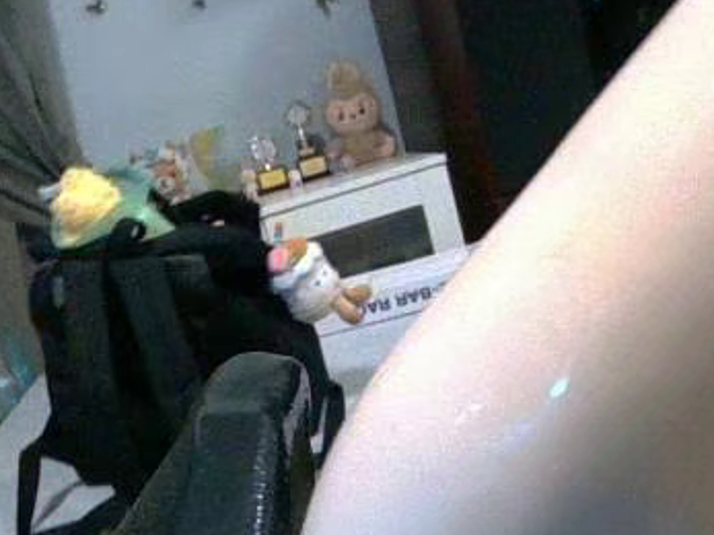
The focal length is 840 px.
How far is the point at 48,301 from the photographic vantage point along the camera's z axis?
0.763 meters

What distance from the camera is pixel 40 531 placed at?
81.5cm

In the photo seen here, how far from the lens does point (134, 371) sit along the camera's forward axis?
29.14 inches

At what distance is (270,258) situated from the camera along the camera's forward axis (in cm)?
82.0

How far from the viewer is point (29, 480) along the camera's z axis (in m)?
0.818

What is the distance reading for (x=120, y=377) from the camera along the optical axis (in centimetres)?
73.5

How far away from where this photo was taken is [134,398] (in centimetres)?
74.3

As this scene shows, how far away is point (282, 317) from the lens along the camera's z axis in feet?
2.728
